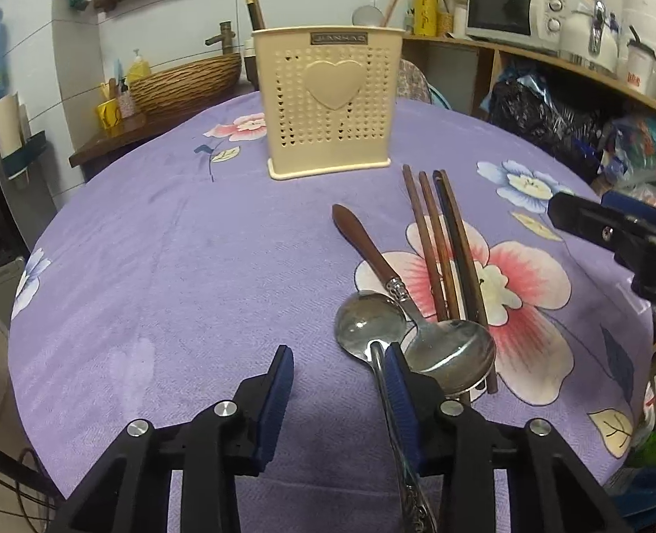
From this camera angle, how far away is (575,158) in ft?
1.718

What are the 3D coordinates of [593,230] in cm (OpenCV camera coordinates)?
(11.5, -1.7, 9.4)

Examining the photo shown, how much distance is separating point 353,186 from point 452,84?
1.215 metres

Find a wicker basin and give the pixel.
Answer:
(186, 81)

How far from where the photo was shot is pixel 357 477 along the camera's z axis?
0.341 feet

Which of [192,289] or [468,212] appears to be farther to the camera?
[468,212]

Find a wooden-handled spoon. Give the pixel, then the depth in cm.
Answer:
[452,348], 12.8 cm

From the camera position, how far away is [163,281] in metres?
0.194

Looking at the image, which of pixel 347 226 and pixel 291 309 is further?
pixel 347 226

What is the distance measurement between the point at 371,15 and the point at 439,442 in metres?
0.366

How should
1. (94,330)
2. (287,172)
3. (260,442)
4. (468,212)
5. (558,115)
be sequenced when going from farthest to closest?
1. (558,115)
2. (287,172)
3. (468,212)
4. (94,330)
5. (260,442)

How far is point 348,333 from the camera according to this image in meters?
0.157

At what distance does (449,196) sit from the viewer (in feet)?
0.849

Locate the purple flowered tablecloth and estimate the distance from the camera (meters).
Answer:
[166,264], 0.208 meters

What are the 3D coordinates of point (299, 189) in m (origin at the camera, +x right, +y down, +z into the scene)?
(-0.028, -0.074, 0.281)

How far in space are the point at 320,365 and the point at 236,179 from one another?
0.231m

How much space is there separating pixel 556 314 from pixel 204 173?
36.8cm

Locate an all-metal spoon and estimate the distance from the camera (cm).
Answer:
(371, 329), 15.6 cm

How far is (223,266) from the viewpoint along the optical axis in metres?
0.204

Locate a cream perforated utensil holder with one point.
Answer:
(334,101)

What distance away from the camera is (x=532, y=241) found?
0.715ft

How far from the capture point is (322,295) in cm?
18.2
